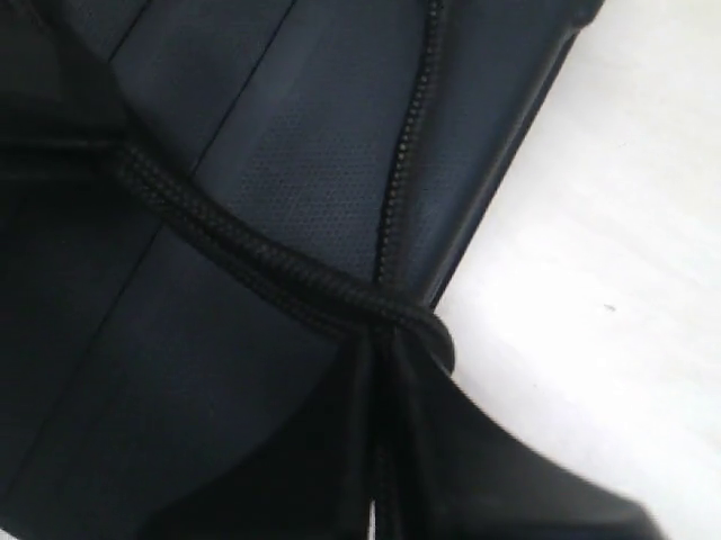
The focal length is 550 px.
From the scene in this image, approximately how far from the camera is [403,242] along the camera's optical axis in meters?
0.134

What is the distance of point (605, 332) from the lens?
20.8 cm

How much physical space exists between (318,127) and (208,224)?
0.037 m

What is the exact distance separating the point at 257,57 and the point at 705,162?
176mm

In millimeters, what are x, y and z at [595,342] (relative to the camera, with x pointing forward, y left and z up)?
(207, -88, -36)

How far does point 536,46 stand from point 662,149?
101 mm

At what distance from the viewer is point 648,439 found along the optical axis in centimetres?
20.3

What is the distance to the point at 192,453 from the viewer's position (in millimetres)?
132

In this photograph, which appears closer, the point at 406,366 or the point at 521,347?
the point at 406,366

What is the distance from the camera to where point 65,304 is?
13.6cm

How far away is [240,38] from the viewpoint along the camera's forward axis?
140 millimetres

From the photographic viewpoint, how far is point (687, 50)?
0.222 meters

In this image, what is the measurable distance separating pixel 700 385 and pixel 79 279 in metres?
0.208

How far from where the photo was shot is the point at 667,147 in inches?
8.49

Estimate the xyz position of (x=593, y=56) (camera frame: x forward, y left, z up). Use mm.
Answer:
(222, -93, 75)

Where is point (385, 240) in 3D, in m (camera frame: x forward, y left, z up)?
(0.132, -0.006, 0.001)

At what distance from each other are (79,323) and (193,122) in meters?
0.056

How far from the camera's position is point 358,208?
5.31 inches

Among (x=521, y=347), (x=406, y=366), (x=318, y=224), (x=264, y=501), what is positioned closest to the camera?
(x=264, y=501)

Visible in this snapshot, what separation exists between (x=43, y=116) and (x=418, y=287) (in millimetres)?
85

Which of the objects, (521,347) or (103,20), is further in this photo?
(521,347)

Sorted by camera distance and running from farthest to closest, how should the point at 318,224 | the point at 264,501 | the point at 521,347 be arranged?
the point at 521,347
the point at 318,224
the point at 264,501
